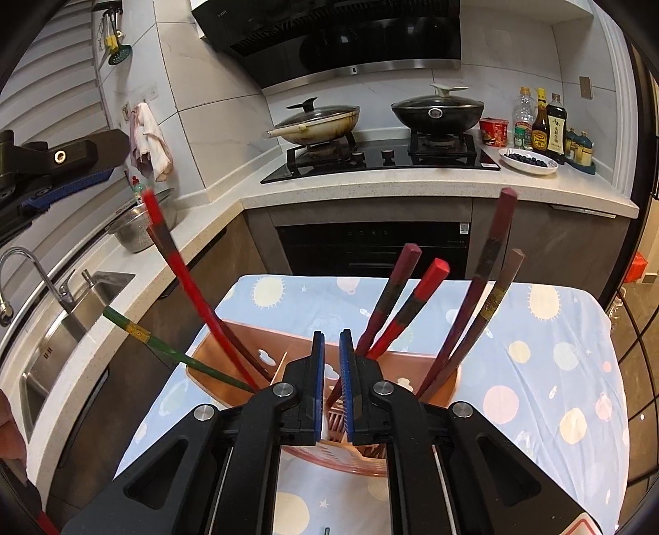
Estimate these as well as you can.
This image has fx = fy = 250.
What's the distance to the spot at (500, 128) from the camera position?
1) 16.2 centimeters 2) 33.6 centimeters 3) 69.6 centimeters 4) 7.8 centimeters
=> 3)
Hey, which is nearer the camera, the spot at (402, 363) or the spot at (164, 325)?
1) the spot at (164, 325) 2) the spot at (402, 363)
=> 2)
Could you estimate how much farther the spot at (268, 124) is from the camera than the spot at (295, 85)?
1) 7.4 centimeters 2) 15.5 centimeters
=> 2)
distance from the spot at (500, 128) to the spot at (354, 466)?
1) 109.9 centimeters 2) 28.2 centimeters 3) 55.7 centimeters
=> 1)
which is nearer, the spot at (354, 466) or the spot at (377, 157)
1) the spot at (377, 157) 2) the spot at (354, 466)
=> 2)
